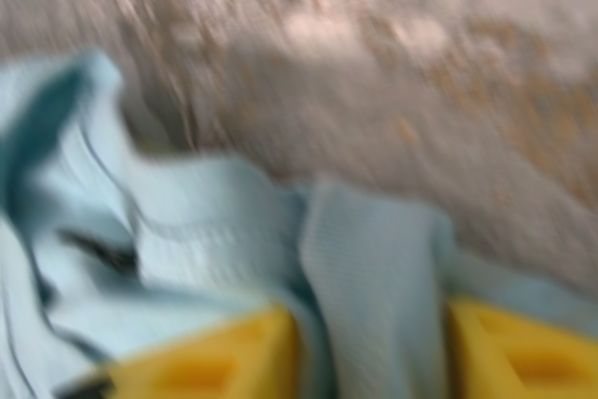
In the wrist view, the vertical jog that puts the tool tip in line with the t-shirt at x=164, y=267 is 0.5 cm up.
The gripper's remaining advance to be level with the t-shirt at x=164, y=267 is 1.2 cm.
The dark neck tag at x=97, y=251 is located 8.1 cm from the end effector's fingertips.
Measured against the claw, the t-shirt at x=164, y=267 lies left.
